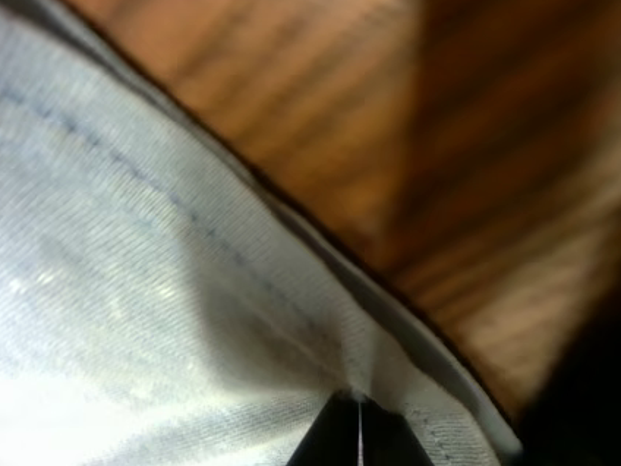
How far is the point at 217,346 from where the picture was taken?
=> 9.1 centimeters
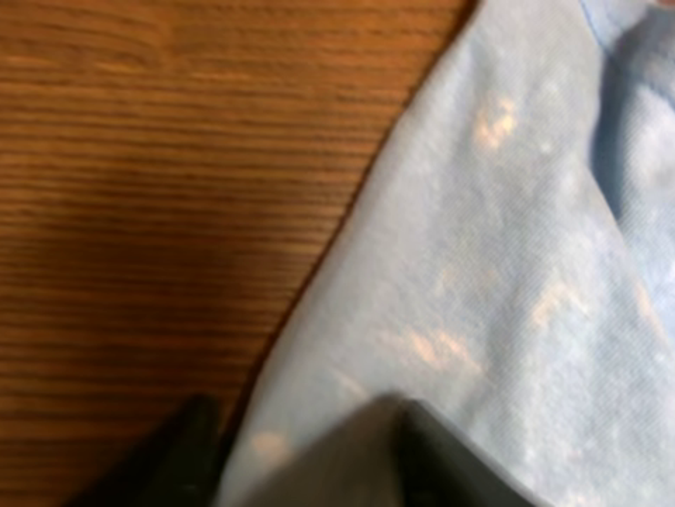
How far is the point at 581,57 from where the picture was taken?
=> 12.4 centimeters
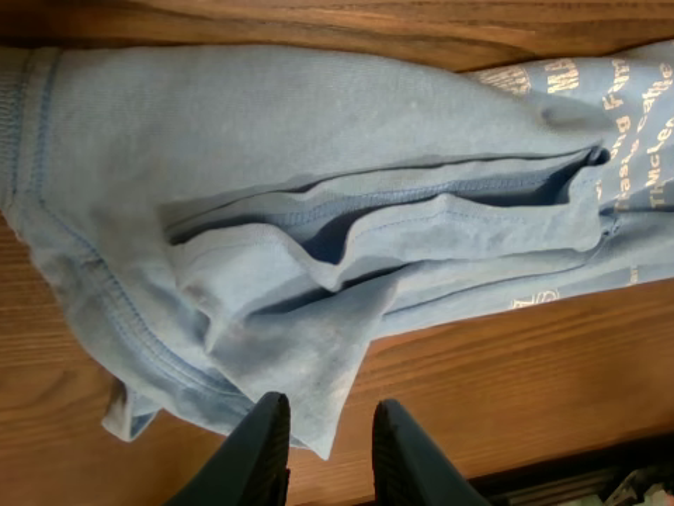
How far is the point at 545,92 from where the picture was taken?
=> 18.2 centimeters
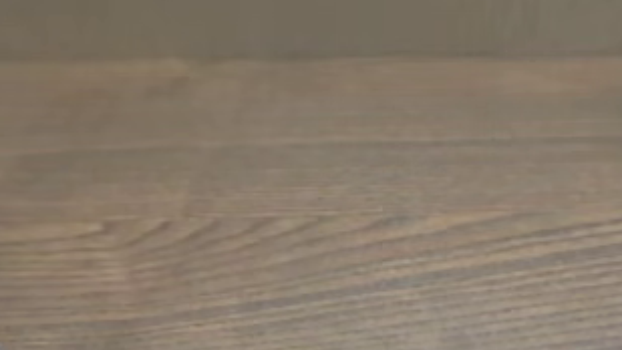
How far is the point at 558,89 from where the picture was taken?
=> 56.5 centimeters
